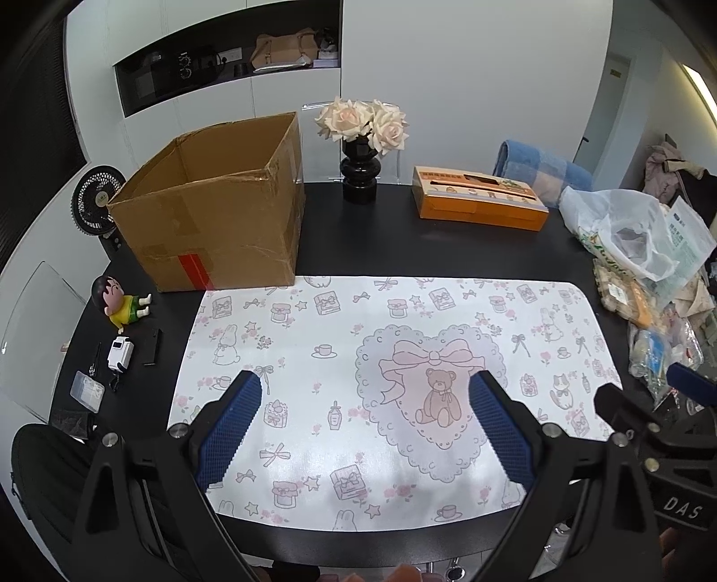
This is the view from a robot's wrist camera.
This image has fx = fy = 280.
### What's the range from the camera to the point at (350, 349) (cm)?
36.4 cm.

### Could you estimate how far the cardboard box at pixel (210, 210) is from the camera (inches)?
11.1 in.

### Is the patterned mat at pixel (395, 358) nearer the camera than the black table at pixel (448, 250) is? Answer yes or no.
Yes.

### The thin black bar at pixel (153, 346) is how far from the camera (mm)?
321 mm.

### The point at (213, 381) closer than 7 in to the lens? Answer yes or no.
No.

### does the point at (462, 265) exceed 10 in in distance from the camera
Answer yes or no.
Yes.

